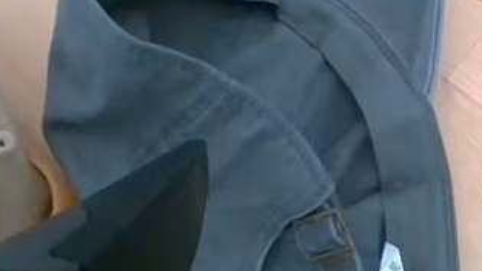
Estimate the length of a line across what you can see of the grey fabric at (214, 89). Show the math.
Real size ≈ 16.0 cm
Opposite edges: (48, 89), (428, 89)
Size in the image = 428 − 48 = 380 px
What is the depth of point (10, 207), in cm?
16.7
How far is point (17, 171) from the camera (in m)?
0.166
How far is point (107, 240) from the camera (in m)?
0.063
